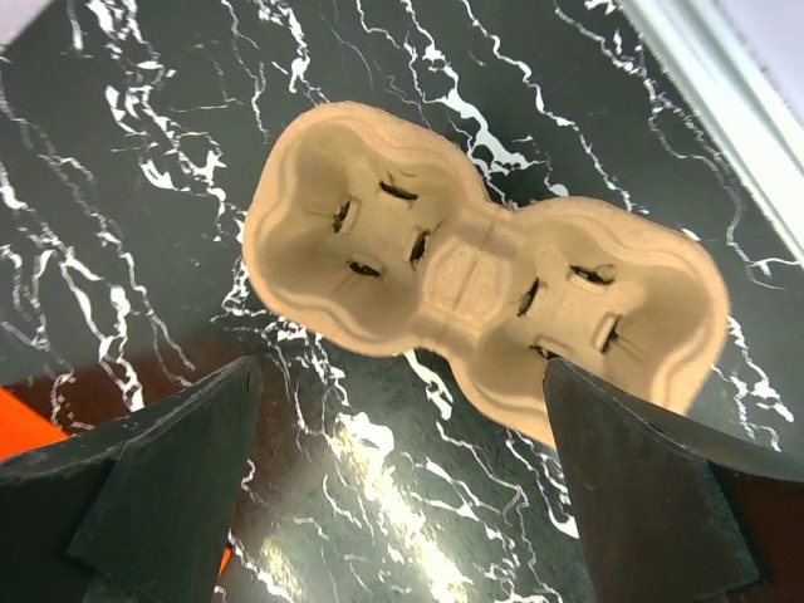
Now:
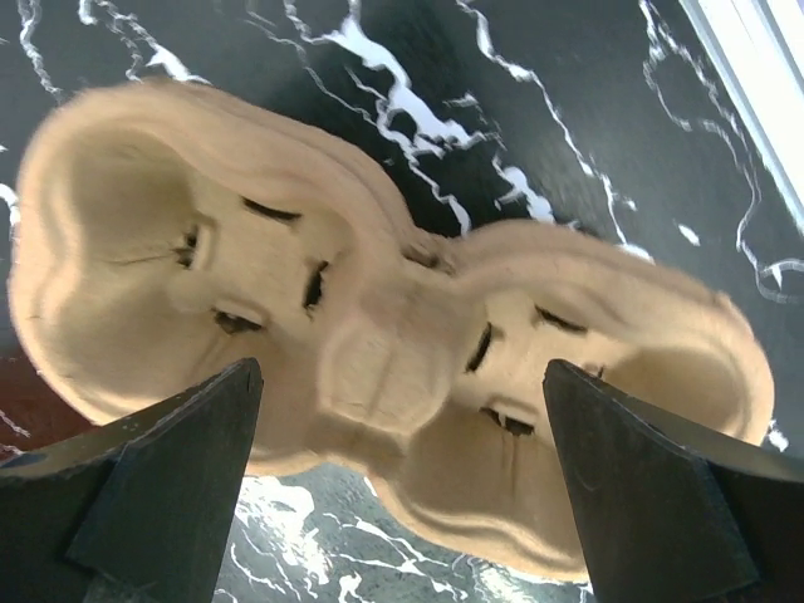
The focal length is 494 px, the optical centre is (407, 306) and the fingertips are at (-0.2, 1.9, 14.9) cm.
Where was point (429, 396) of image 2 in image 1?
[495, 295]
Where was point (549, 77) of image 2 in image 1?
[584, 125]
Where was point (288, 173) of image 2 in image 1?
[424, 148]
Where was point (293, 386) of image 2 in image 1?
[400, 305]
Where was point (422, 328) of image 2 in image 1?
[493, 248]
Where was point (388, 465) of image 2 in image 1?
[463, 352]
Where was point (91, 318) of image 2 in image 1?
[281, 245]
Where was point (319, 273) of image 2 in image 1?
[424, 237]
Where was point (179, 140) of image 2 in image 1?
[364, 130]
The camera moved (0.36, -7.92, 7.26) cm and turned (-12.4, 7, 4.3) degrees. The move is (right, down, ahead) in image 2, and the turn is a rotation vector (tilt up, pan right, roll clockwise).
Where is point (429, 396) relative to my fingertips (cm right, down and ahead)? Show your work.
Same point in image 1: (495, 295)
Lens distortion: small
With the camera's turn undone = (495, 295) rotated by (12.4, -7, -4.3) degrees = (430, 182)
Shift in y = 182 − 396 = -214 px
Pixels from centre = 182 − 306 = -124 px
Depth = (focal length × move down − pixels from centre × move ahead) / shift = (494 × (-7.92) − (-124) × 7.26) / (-214) = (-3912.48 − (-900.24)) / (-214) = -3012.24 / (-214) = 14.1 cm
Right of the camera = (x − centre x) × depth / focal length = (429 − 407) × 14.1 / 494 = 0.6 cm
Down from the camera = (y − centre y) × depth / focal length = (396 − 306) × 14.1 / 494 = 2.6 cm
From the fingertips = (right, down, depth) − fingertips = (0.6, 2.6, 14.1) − (-0.2, 1.9, 14.9) = (0.8, 0.7, -0.8) cm
Between the fingers? yes
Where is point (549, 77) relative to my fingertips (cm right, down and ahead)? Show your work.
Same point in image 1: (584, 125)
Lens distortion: small
With the camera's turn undone = (584, 125) rotated by (12.4, -7, -4.3) degrees = (515, -12)
Shift in y = -12 − 77 = -89 px
Pixels from centre = -12 − 306 = -318 px
Depth = (focal length × move down − pixels from centre × move ahead) / shift = (494 × (-7.92) − (-318) × 7.26) / (-89) = (-3912.48 − (-2308.68)) / (-89) = -1603.8 / (-89) = 18.0 cm
Right of the camera ≈ 5.3 cm
Down from the camera ≈ -8.5 cm
From the fingertips = (right, down, depth) − fingertips = (5.3, -8.5, 18.0) − (-0.2, 1.9, 14.9) = (5.5, -10.4, 3.1) cm
Between the fingers? no
